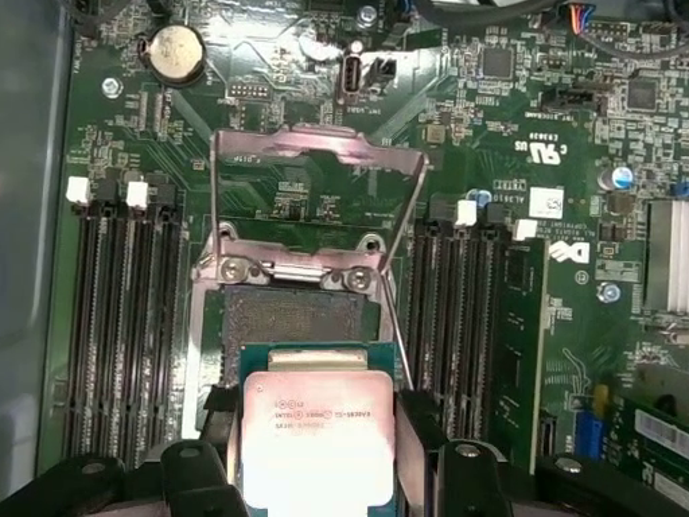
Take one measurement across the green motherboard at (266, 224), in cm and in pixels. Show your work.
True size: about 22.6 cm
Endpoints: (58, 224), (647, 224)
Apparent size = 647 - 58 = 589 px
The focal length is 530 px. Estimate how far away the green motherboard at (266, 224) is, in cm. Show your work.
Depth = focal length * true size / apparent size = 530 * 22.6 / 589 = 20.3 cm
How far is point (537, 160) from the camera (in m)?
0.206
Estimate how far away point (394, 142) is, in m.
0.205
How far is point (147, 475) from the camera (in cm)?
10.2
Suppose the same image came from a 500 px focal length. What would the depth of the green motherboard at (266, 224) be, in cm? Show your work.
Depth = focal length * true size / apparent size = 500 * 22.6 / 589 = 19.2 cm
